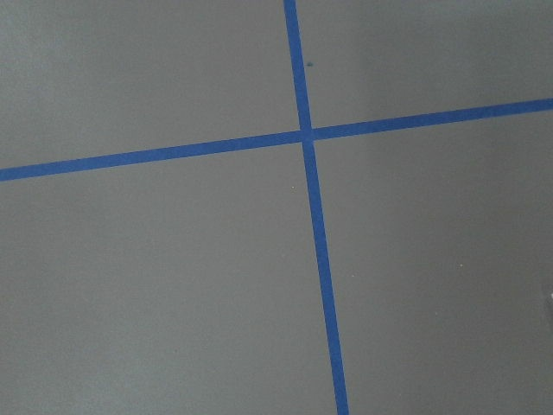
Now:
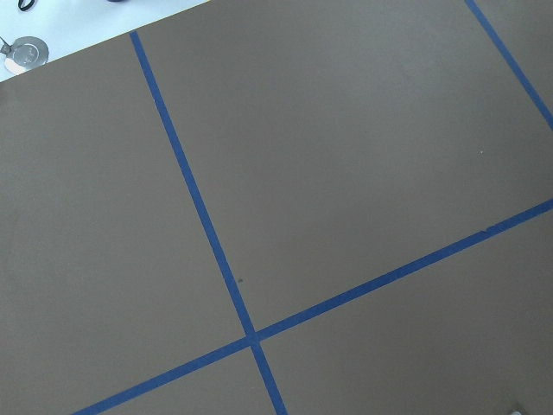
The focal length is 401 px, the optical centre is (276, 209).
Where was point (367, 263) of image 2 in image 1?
[462, 88]
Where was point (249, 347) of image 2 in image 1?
[300, 143]
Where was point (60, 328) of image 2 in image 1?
[85, 60]
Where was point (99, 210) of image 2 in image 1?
out of view
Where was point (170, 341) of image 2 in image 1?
[212, 111]
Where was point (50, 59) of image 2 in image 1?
out of view
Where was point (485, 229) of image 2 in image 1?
out of view
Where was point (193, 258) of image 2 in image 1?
[260, 23]
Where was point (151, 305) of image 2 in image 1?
[198, 64]
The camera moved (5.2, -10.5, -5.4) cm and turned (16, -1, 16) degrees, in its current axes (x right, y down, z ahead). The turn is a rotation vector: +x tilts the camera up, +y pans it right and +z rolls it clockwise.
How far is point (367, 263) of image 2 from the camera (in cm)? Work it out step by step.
Same point in image 1: (462, 88)
Lens distortion: small
Without the rotation = (462, 88) rotated by (-16, 1, -16) degrees = (436, 157)
Shift in y = 157 - 263 = -106 px
Pixels from centre = 157 - 209 = -52 px
Depth = (focal length * move down - pixels from centre * move ahead) / shift = (401 * (-10.5) - (-52) * (-5.4)) / (-106) = (-4210.5 - 280.8) / (-106) = -4491.3 / (-106) = 42.4 cm
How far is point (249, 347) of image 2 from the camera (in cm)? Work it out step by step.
Same point in image 1: (300, 143)
Lens distortion: small
Without the rotation = (300, 143) rotated by (-16, 1, -16) degrees = (303, 249)
Shift in y = 249 - 347 = -98 px
Pixels from centre = 249 - 209 = 40 px
Depth = (focal length * move down - pixels from centre * move ahead) / shift = (401 * (-10.5) - 40 * (-5.4)) / (-98) = (-4210.5 - (-216)) / (-98) = -3994.5 / (-98) = 40.8 cm
